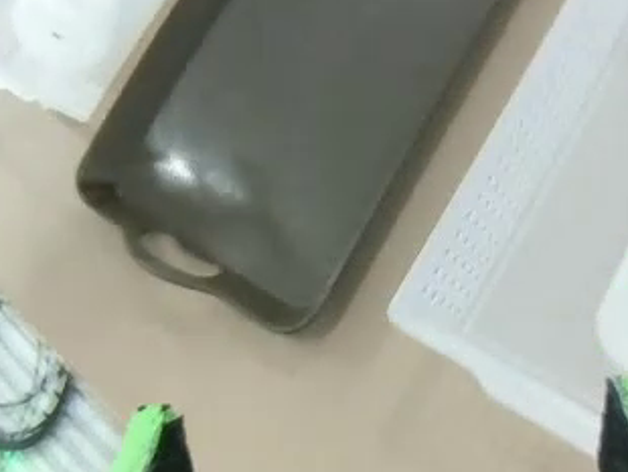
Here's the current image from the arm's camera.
### Range to the dark rectangular tray @ x=321, y=63 (centimeters)? No need to be exact.
About 56 cm

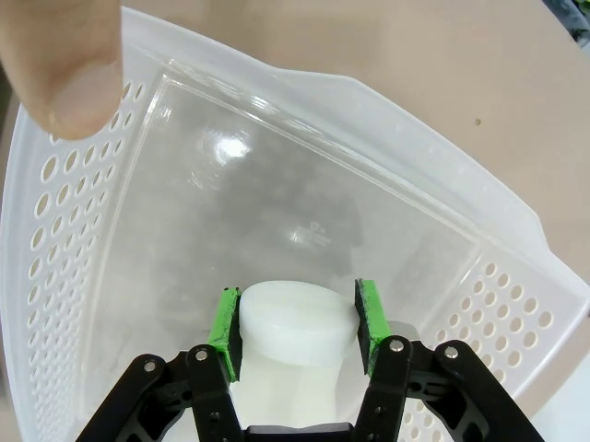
### Range to pixel x=568, y=249 (centimeters)? No need to be exact.
About 18 cm

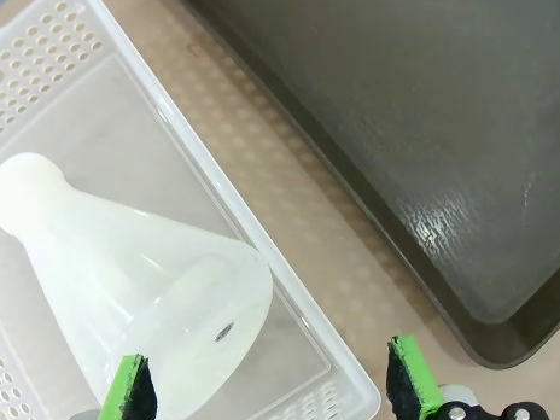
### Range to the flask @ x=129, y=285 (centimeters)? No need to be exact.
About 17 cm

